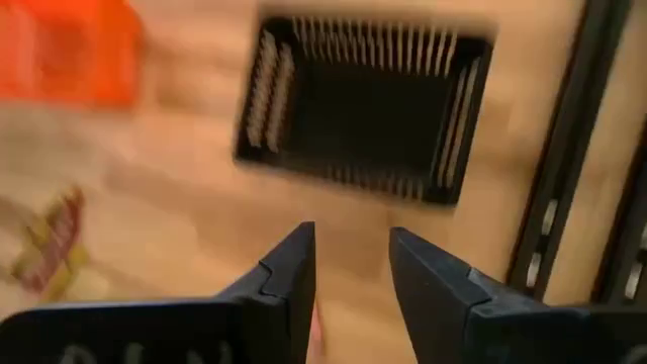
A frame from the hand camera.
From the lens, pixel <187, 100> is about 298 mm away.
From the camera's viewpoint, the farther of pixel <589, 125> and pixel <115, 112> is pixel <115, 112>.
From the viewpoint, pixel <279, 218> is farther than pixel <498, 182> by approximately 42 mm.
